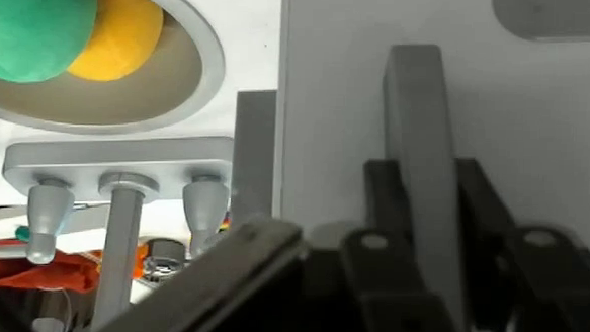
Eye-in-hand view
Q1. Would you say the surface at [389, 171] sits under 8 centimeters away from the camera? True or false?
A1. false

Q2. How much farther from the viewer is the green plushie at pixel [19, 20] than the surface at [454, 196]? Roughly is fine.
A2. That's about 15 centimeters.

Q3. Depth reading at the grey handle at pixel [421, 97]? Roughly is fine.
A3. Roughly 18 centimeters from the viewpoint.

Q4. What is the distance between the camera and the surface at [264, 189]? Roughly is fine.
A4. Its depth is about 24 centimeters.

